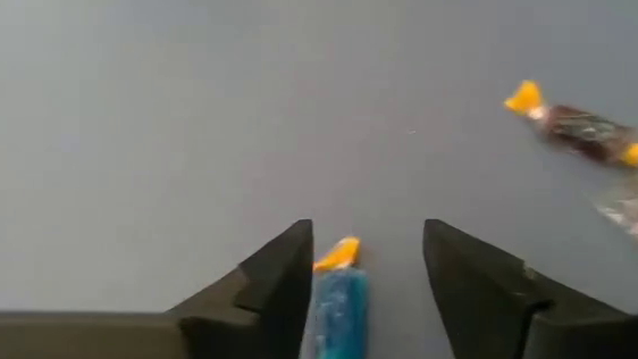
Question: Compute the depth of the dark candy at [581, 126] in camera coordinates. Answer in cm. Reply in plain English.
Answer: Looks like 13.9 cm.

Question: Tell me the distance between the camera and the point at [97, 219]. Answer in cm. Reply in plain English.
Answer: It's 15.4 cm away.

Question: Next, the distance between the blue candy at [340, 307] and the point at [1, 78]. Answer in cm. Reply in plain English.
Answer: Somewhere around 23.7 cm.

